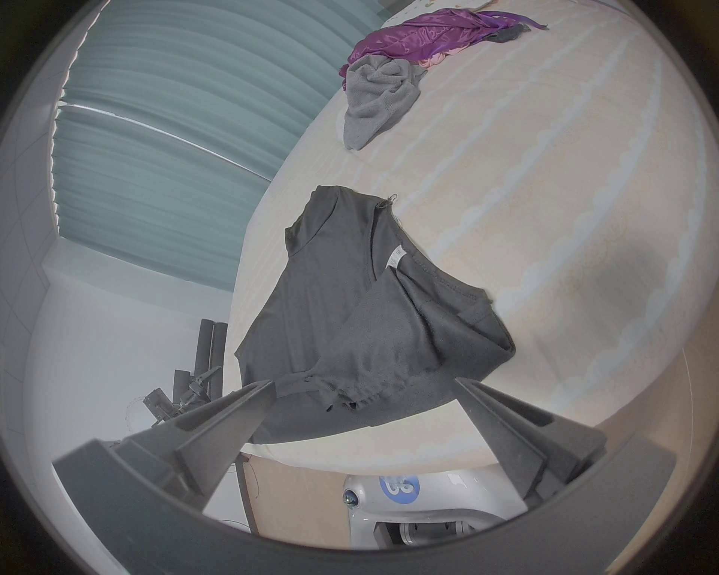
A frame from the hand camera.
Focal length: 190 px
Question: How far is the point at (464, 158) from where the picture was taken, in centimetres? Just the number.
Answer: 17.2

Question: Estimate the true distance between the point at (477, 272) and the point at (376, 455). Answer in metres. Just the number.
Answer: 0.199

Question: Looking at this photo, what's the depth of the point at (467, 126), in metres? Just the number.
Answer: 0.175

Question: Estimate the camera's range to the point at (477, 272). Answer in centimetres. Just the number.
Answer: 14.2

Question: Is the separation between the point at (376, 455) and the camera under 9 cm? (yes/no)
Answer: no

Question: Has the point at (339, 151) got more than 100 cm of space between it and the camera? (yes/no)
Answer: no

